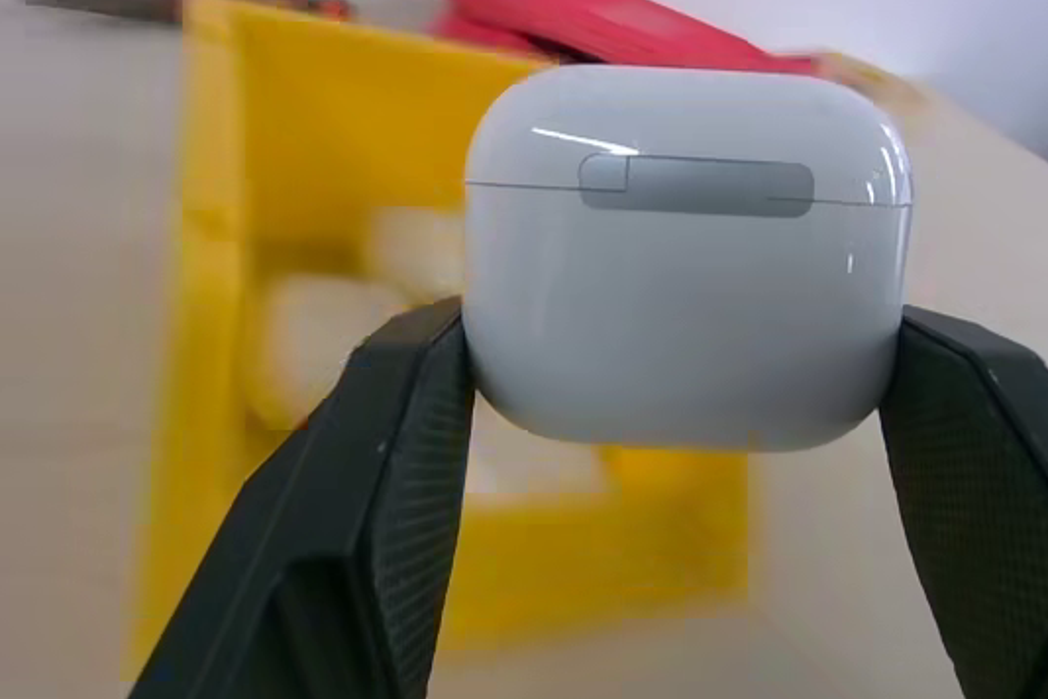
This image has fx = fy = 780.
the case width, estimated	49 mm
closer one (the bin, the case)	the case
